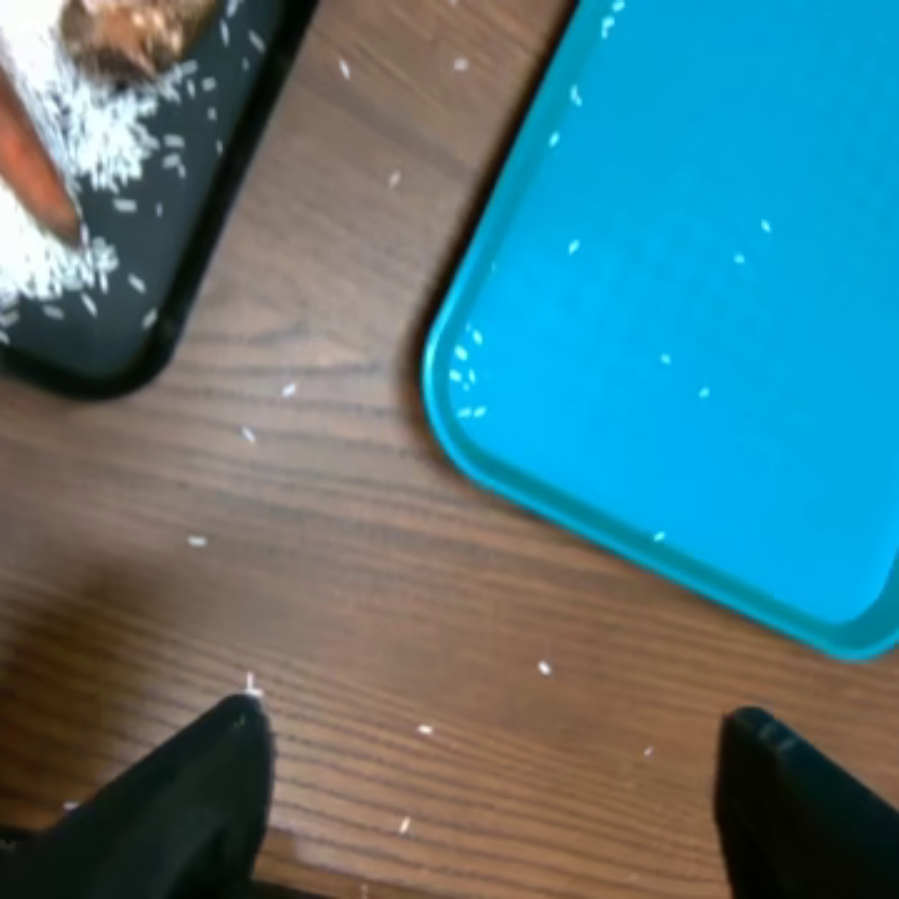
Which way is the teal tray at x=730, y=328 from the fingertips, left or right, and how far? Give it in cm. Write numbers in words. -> right eleven centimetres
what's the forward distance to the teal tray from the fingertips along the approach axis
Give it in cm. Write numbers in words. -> thirty centimetres
